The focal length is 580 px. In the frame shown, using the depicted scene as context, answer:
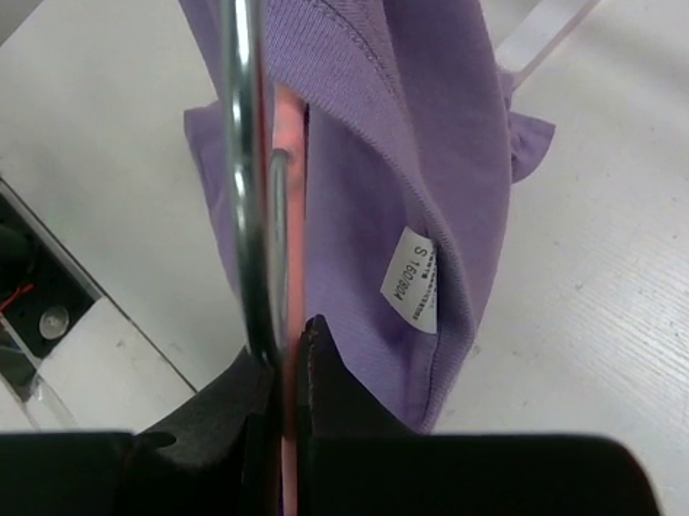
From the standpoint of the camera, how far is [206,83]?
21.73 inches

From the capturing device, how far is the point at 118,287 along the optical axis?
0.501 meters

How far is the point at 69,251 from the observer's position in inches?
20.86

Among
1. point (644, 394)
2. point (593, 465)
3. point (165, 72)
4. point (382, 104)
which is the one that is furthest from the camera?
point (165, 72)

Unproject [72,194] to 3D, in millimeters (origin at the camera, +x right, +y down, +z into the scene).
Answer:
(-268, -62, 551)

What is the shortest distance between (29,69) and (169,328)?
378 mm

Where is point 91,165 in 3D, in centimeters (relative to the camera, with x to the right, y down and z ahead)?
(-25.2, -9.2, 55.7)

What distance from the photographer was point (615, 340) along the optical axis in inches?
15.27

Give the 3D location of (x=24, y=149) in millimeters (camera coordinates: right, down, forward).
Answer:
(-340, -115, 590)

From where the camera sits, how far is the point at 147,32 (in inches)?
23.46

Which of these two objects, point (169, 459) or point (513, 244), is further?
point (513, 244)

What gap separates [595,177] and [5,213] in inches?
21.41

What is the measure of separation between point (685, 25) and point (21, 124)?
0.633 meters

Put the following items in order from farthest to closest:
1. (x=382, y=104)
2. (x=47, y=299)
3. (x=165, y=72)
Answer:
(x=165, y=72)
(x=47, y=299)
(x=382, y=104)

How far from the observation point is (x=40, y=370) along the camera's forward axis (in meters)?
0.495

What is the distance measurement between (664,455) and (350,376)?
33.9 cm

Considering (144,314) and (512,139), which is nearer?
(512,139)

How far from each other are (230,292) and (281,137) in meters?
0.367

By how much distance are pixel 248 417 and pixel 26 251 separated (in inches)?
20.42

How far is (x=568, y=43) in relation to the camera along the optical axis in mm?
466

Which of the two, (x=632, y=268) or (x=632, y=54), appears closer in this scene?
(x=632, y=268)

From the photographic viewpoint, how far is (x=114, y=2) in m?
0.626

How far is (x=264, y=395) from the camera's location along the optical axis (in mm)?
91
